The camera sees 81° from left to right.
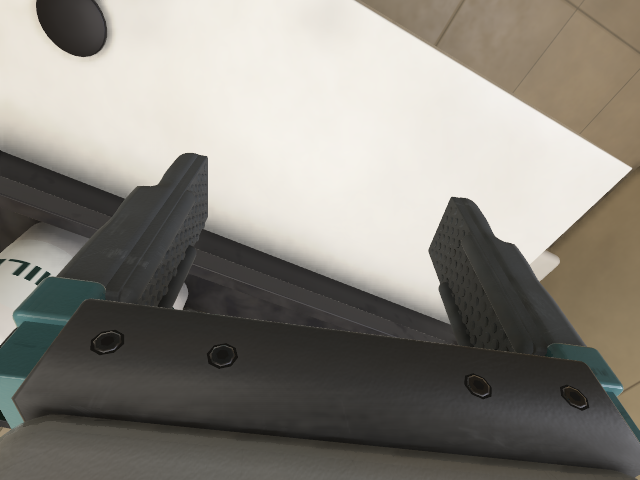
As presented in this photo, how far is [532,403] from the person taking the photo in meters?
0.063

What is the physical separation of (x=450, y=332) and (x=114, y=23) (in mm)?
646

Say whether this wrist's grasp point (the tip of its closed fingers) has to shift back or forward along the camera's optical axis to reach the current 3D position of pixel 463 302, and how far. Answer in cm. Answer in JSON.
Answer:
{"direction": "back", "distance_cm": 2.8}

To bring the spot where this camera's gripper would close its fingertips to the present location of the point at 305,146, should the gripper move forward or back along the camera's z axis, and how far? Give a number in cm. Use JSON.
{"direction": "forward", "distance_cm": 32.9}

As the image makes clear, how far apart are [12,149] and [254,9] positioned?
0.368 meters

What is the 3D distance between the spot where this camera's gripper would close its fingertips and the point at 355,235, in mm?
412

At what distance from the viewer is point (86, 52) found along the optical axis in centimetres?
41.4

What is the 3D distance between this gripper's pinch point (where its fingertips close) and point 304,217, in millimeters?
393

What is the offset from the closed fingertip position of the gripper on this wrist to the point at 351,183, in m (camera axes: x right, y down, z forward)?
(0.040, -0.063, 0.358)

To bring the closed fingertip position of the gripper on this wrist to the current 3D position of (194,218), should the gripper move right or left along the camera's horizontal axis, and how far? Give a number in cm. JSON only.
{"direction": "left", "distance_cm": 4.7}

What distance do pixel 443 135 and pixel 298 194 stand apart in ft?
0.668

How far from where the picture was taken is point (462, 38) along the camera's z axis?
111.5 cm

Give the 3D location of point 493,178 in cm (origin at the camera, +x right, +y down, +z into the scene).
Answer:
(23.3, -8.3, 50.4)

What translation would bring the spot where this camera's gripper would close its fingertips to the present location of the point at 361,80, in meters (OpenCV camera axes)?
(0.045, -0.171, 0.281)

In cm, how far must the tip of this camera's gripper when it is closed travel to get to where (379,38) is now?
33.4

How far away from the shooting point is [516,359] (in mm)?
70

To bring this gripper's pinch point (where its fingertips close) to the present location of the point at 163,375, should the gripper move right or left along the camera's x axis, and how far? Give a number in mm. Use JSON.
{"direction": "left", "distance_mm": 26}

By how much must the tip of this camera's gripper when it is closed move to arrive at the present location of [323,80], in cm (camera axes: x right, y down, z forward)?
(0.1, -17.1, 28.2)

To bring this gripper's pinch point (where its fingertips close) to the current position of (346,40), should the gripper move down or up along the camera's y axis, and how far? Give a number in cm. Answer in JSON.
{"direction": "up", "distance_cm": 20.5}

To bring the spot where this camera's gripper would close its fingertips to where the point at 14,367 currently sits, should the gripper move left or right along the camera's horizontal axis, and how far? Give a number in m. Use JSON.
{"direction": "left", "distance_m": 0.054}
